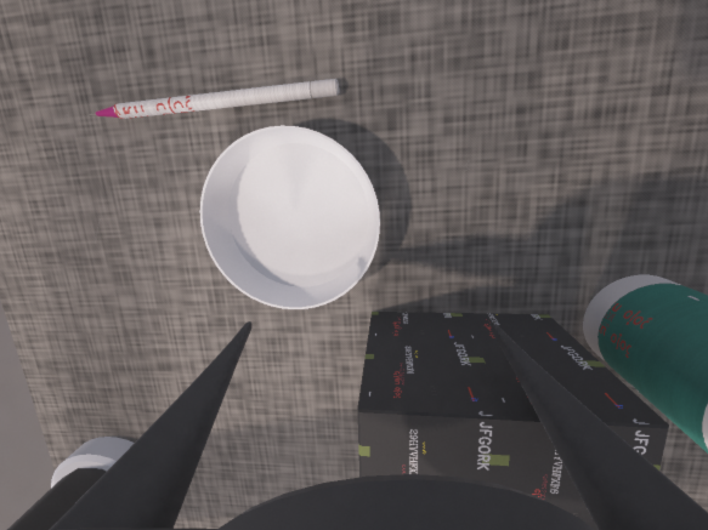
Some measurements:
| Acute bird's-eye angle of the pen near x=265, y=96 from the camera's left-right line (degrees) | 4 |
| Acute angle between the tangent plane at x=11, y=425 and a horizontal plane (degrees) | 90 |
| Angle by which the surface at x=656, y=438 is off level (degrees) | 0 |
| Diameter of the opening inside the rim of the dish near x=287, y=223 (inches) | 3.8 |
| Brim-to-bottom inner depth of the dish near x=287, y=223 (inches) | 0.7 |
